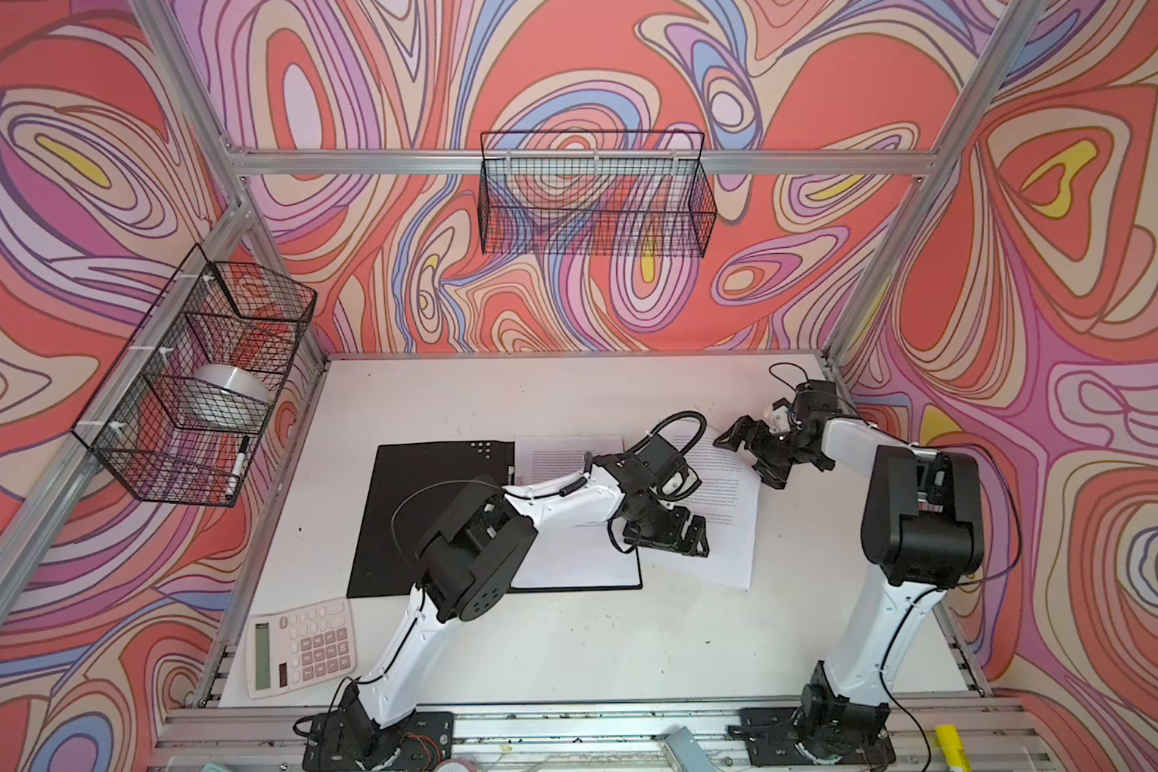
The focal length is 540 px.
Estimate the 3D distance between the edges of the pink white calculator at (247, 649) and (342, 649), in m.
0.133
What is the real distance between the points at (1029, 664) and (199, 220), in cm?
141.0
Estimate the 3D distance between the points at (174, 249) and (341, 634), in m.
0.631
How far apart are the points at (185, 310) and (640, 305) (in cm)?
83.0
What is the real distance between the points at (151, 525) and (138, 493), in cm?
9.8
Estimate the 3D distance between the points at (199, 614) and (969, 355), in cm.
129.2
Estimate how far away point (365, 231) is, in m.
1.037
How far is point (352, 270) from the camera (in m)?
1.103
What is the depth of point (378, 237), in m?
1.050
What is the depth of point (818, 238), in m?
1.071
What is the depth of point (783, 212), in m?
1.028
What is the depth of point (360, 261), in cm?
108.8
